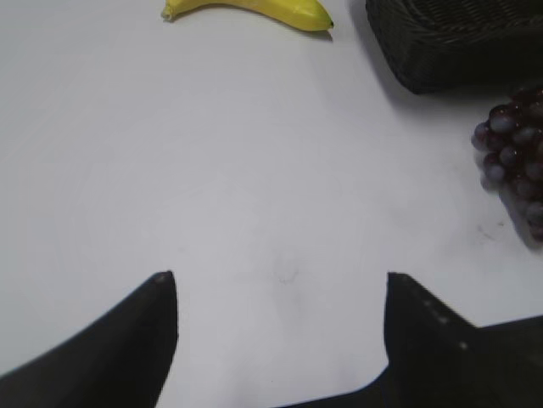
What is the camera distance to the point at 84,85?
1.507 ft

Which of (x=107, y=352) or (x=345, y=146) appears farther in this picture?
(x=345, y=146)

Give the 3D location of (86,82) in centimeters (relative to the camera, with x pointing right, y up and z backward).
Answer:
(-20.5, 12.0, -46.1)

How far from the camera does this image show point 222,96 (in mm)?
451

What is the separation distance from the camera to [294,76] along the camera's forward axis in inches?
18.26

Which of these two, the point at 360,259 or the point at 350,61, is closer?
the point at 360,259

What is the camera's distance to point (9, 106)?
0.45 meters

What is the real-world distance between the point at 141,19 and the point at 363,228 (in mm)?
366

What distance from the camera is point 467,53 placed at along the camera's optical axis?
369 mm

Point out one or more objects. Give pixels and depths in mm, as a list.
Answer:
- basket [450,51]: 359 mm

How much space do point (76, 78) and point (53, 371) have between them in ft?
1.51

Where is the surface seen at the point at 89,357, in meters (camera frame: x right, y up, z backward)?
(-0.033, -0.030, -0.076)

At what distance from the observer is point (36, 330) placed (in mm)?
337

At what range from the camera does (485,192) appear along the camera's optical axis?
393mm

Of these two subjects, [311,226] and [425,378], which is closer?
[425,378]

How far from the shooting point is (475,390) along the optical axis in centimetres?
7.0

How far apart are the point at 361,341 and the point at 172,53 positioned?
36.7 centimetres

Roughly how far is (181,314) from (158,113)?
213 mm
